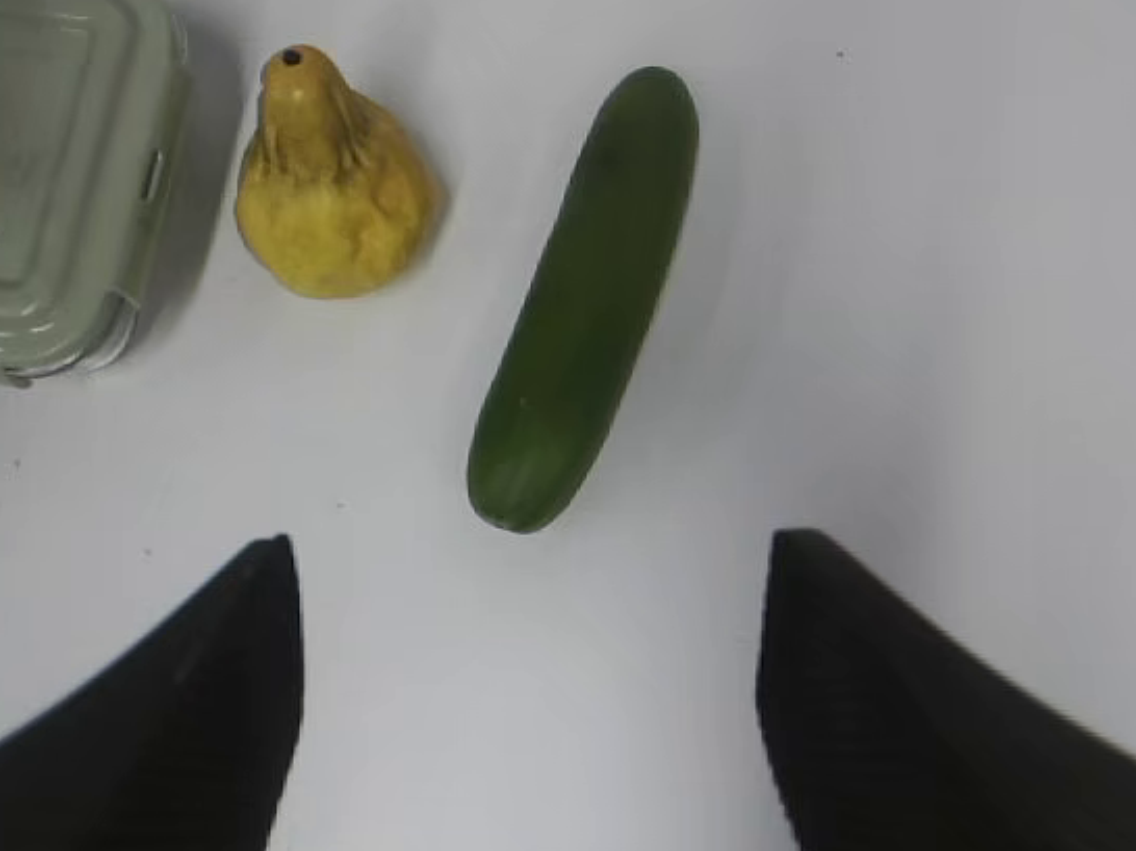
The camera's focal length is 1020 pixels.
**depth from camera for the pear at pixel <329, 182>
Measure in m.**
0.328m

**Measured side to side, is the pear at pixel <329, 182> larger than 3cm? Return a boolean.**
True

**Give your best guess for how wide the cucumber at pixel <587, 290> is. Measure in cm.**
4.3cm

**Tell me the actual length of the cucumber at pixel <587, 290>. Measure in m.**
0.175m

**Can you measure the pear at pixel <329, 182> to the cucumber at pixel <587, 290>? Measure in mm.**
91mm

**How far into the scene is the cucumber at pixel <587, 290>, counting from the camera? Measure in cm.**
34.3cm

